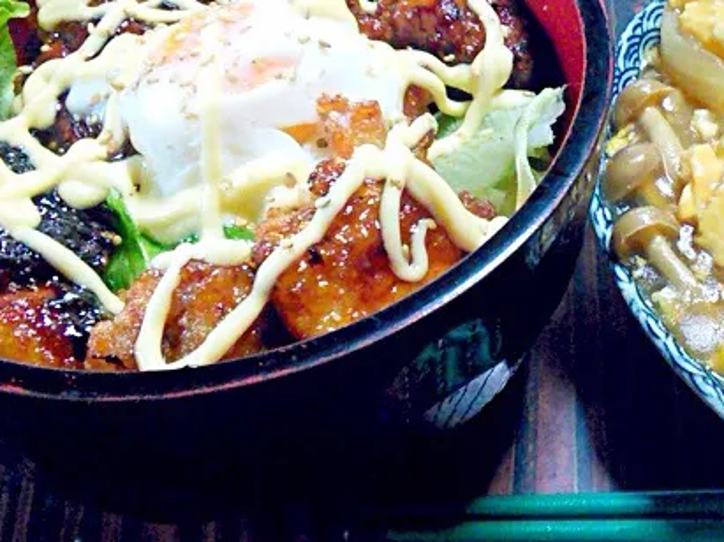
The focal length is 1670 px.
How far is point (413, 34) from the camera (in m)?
0.347
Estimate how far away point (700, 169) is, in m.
0.351
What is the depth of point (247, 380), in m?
0.257
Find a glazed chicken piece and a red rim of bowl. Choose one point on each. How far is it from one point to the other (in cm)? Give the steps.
Glazed chicken piece: at (347, 257), depth ~ 28.9 cm
Red rim of bowl: at (224, 372), depth ~ 25.7 cm
Difference in the image plane ~ 2.0 cm
Depth difference = 28.9 - 25.7 = 3.2 cm
Straight-line distance = sqrt(difference in the image plane**2 + depth difference**2) = sqrt(2.0**2 + 3.2**2) = 3.8 cm
